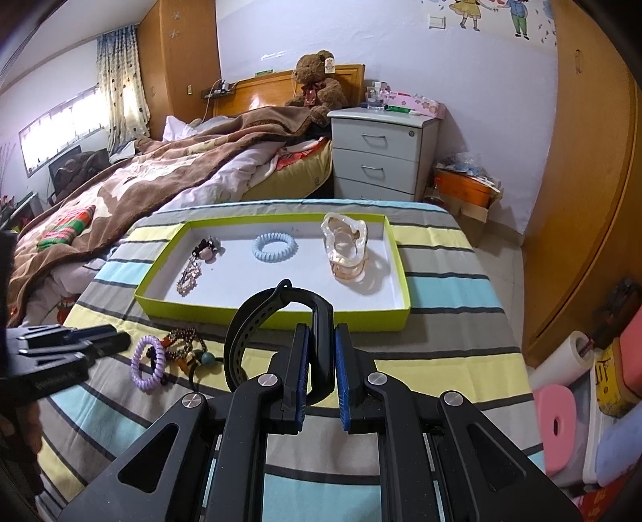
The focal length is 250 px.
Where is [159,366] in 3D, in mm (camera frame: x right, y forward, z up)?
(-142, 174, -86)

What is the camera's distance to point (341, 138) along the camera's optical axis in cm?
94.5

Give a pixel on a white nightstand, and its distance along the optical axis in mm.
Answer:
(381,156), 903 mm

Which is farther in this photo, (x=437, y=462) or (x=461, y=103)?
(x=461, y=103)

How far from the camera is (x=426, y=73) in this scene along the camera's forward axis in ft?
2.951

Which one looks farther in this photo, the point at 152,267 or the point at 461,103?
the point at 461,103

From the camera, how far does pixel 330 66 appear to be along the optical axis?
2.960 feet

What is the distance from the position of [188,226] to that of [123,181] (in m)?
0.907

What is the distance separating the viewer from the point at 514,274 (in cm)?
93.5

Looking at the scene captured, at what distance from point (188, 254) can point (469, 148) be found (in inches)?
53.20

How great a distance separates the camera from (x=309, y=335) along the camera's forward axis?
0.107 meters

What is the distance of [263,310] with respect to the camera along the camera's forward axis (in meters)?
0.128

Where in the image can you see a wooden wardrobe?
[581, 200]

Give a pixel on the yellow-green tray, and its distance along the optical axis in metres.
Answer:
[180, 306], 0.208 metres

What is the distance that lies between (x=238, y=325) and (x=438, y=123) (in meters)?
1.288

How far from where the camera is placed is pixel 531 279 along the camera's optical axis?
0.782 meters

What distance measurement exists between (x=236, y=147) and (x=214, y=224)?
24.89 inches

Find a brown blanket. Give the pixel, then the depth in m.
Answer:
(141, 180), 0.746 m

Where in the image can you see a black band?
(257, 317)

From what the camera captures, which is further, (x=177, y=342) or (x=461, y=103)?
(x=461, y=103)

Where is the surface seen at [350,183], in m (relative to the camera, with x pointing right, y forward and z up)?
(0.142, 1.064, 0.388)

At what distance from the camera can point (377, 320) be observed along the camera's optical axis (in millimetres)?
199
